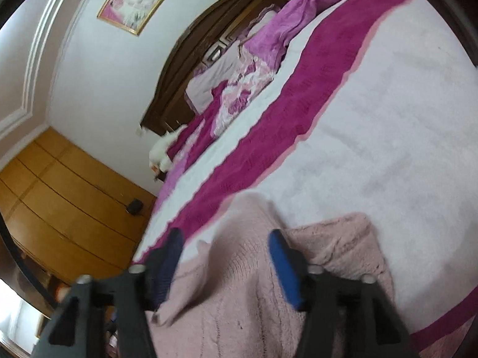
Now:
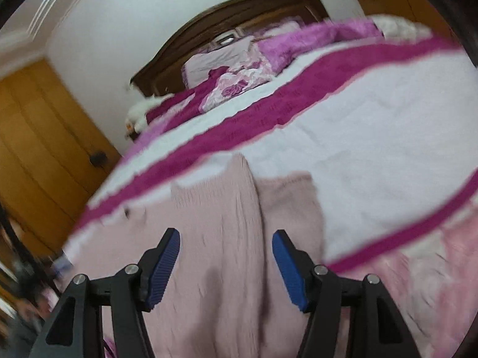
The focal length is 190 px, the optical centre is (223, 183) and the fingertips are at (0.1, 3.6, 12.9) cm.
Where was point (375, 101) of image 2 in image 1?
[411, 64]
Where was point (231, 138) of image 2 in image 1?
[250, 166]
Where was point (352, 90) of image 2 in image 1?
[373, 58]
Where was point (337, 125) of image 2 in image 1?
[375, 116]
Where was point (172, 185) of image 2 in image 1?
[199, 242]
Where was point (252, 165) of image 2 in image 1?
[281, 206]
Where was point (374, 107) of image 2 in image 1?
[413, 73]
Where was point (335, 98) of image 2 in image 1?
[357, 77]
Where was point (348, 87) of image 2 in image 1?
[364, 55]
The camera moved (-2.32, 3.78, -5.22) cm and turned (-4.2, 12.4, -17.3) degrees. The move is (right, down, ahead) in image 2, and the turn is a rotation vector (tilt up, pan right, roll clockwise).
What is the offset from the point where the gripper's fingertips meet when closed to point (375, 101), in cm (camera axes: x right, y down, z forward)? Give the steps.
In image 1: (411, 64)
Lens distortion: too large to triangulate
Estimated depth ≈ 14.0 cm
Right of the camera ≈ 16.4 cm
Down from the camera ≈ -8.9 cm
Offset = (right, down, depth) − fingertips = (16.4, -8.9, 14.0) − (0.1, 3.6, 12.9) = (16.3, -12.5, 1.1) cm
Between the fingers? no
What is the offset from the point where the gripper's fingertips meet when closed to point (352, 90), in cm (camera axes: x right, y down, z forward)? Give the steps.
In image 1: (373, 58)
Lens distortion: too large to triangulate
Estimated depth ≈ 17.6 cm
Right of the camera ≈ 16.3 cm
Down from the camera ≈ -11.8 cm
Offset = (right, down, depth) − fingertips = (16.3, -11.8, 17.6) − (0.1, 3.6, 12.9) = (16.2, -15.4, 4.7) cm
Between the fingers? no
